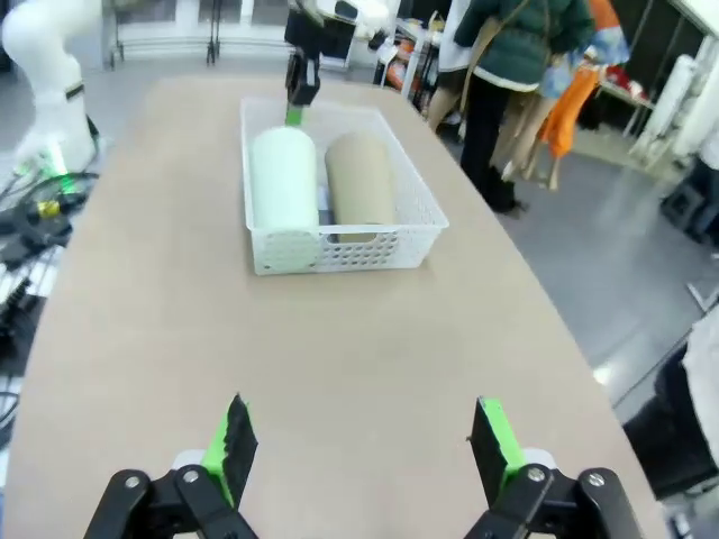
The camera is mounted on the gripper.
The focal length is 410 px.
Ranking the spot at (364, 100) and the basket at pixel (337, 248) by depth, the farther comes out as the spot at (364, 100).
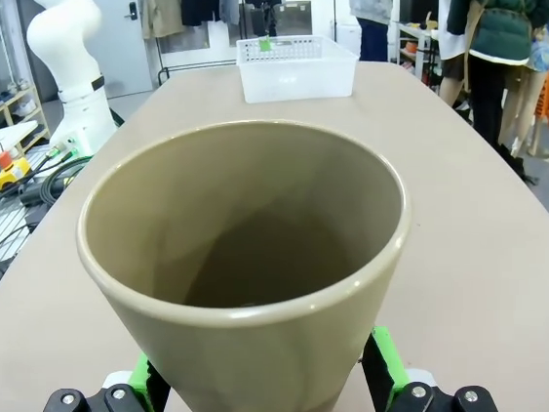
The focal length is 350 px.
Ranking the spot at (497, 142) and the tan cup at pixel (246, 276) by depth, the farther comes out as the spot at (497, 142).
